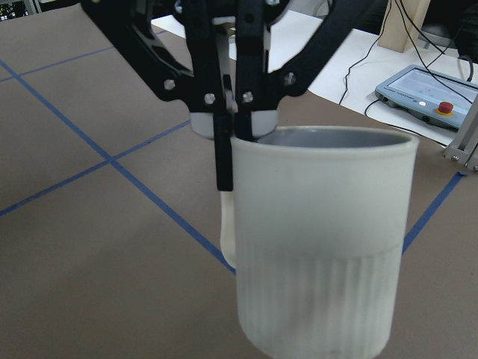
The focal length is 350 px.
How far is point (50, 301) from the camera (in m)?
0.364
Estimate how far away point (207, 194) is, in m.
0.485
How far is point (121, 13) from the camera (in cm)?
15.7
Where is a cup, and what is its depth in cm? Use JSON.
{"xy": [323, 191], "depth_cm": 14.4}
